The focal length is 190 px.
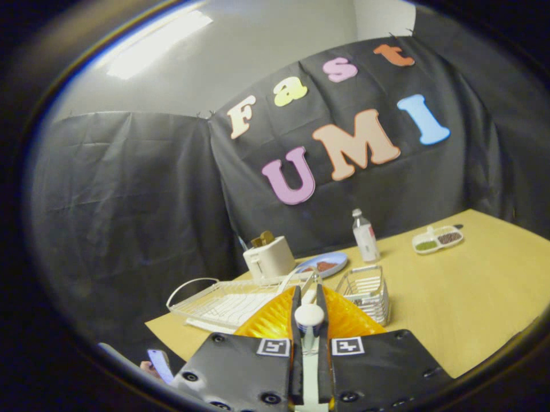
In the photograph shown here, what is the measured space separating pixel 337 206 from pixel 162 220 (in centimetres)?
94.6

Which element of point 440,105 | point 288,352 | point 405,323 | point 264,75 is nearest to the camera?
point 288,352

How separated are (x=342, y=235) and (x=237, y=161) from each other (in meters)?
0.879

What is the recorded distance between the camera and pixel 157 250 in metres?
0.809

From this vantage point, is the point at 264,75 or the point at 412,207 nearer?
the point at 412,207

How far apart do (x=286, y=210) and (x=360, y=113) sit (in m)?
0.745

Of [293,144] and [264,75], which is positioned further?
[264,75]

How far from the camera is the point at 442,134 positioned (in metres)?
0.538

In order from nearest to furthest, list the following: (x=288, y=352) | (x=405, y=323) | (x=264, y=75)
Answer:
(x=288, y=352), (x=405, y=323), (x=264, y=75)

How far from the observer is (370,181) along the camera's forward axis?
2.635 feet

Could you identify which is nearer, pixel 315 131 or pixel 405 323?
pixel 405 323

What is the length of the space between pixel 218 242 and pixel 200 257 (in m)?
0.174

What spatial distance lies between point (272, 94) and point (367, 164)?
860 millimetres

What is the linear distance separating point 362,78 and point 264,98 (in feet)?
2.194

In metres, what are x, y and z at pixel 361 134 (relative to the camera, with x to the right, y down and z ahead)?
(0.409, -0.413, 0.794)

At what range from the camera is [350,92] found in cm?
79.4

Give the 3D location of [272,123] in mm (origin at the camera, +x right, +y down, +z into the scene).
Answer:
(-38, -598, 1086)

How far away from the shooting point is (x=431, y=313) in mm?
170

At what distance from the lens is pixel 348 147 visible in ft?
2.764

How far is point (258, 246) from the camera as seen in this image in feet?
2.428

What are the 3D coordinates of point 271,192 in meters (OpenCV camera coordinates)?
(-0.021, -0.094, 1.147)

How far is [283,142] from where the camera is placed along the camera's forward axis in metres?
1.048

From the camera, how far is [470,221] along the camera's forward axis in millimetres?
386
